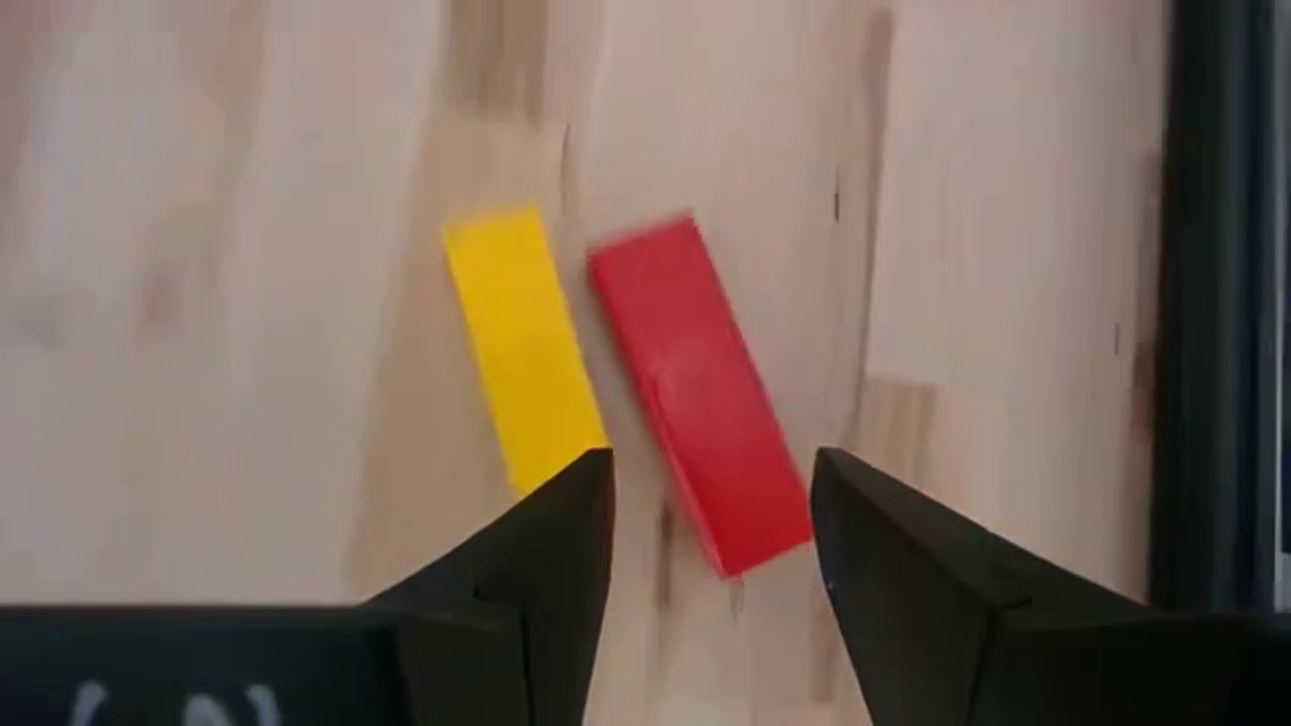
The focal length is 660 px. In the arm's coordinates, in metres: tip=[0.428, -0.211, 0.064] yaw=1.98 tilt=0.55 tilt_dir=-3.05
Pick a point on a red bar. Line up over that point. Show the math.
Red bar: pixel (702, 418)
Where the gripper would land: (644, 475)
Gap right in the image ≈ 0.012 m
Gap up in the image ≈ 0.015 m
Image right, in the arm's axes = (cos(yaw), sin(yaw)) = (cos(1.98), sin(1.98)) = (-0.398, 0.917)
Image up, in the arm's axes = (-sin(yaw), cos(yaw)) = (-0.917, -0.398)
Move = gap right * image right + gap up * image up = 0.012 * (-0.398, 0.917) + 0.015 * (-0.917, -0.398) = (-0.019, 0.005) m
Target = tip + move = (0.428, -0.211) + (-0.019, 0.005) = (0.409, -0.206) m
Distance to move = sqrt((-0.019)^2 + 0.005^2) = 0.01965 m
Lined up before the move (within 0.02 m)? 0.01965 < 0.02, so yes
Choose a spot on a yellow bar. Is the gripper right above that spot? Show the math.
Yellow bar: pixel (525, 345)
Where the gripper would land: (644, 475)
Gap right in the image ≈ -0.032 m
Gap up in the image ≈ 0.031 m
Image right, in the arm's axes = (cos(yaw), sin(yaw)) = (cos(1.98), sin(1.98)) = (-0.398, 0.917)
Image up, in the arm's axes = (-sin(yaw), cos(yaw)) = (-0.917, -0.398)
Move = gap right * image right + gap up * image up = -0.032 * (-0.398, 0.917) + 0.031 * (-0.917, -0.398) = (-0.016, -0.042) m
Target = tip + move = (0.428, -0.211) + (-0.016, -0.042) = (0.412, -0.253) m
Distance to move = sqrt((-0.016)^2 + (-0.042)^2) = 0.045 m
Lined up (within 0.02 m)? 0.045 >= 0.02, so no
